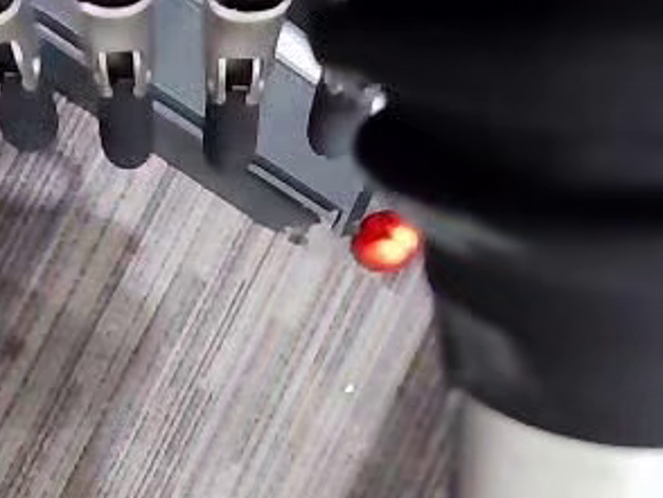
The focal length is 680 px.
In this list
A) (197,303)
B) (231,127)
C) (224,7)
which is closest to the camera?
(224,7)

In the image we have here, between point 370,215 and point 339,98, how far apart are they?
49.3 cm

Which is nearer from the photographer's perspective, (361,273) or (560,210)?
(560,210)

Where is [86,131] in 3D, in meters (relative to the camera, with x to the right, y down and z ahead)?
(-0.200, -0.097, 0.546)

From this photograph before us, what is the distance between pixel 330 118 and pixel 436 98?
9.2cm

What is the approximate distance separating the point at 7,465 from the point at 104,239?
0.202 m

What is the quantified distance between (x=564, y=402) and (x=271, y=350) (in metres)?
0.531

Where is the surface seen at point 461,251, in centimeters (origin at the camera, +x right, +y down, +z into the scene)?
(1.5, 0.1, 8.4)

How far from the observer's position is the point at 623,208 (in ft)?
0.245

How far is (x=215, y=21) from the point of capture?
5.43 inches

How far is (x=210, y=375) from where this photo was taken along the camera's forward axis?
0.586 m

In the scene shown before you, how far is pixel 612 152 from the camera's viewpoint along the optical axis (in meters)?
0.072

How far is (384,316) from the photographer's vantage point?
66.9 cm

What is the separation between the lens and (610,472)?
9.9cm

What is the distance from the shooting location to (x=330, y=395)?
640mm

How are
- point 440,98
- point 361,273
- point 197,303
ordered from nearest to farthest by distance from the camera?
1. point 440,98
2. point 197,303
3. point 361,273

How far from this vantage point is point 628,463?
0.320 feet

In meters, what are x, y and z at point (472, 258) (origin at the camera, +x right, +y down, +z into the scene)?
(0.016, 0.001, 0.084)

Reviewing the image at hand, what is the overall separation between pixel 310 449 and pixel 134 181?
293 millimetres

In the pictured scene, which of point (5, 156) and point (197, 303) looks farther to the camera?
point (197, 303)

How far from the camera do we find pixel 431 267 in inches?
3.72

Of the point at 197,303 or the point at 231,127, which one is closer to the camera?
the point at 231,127

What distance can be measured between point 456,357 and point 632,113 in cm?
4.3
